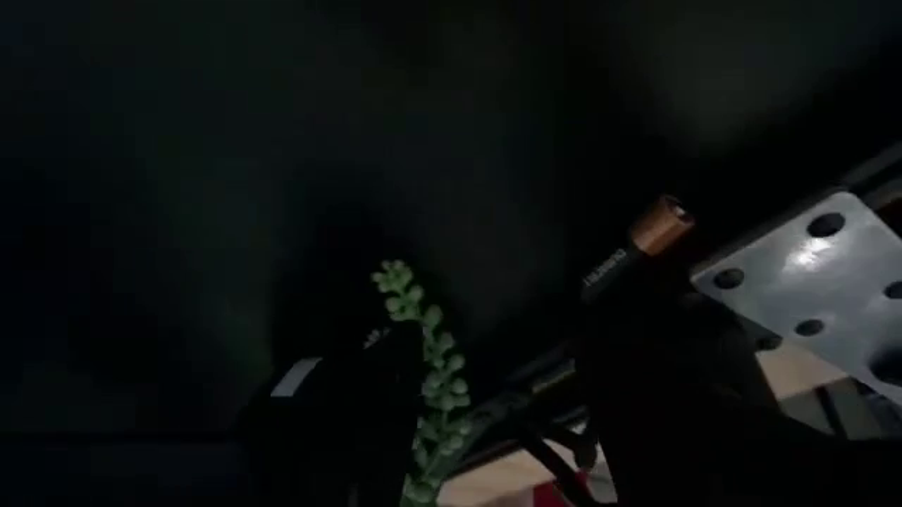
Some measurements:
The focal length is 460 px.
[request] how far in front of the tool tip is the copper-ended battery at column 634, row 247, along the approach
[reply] 5.7 cm
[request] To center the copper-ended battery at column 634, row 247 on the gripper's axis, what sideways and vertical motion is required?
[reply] Right by 5.2 cm / up by 0.2 cm
